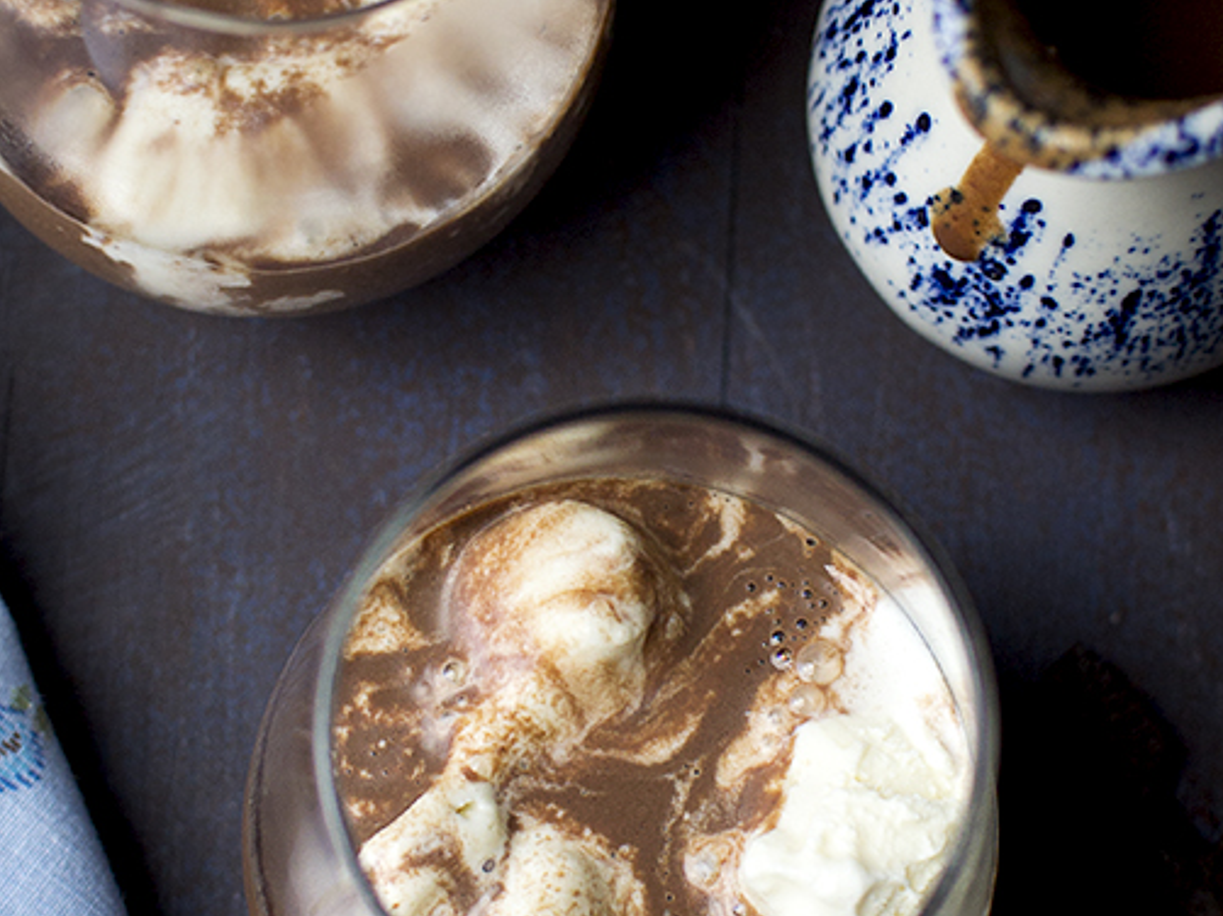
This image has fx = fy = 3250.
Work out how far the glass rim seen at [685, 420] is from the camera's viewpoint.
=> Roughly 36.9 cm
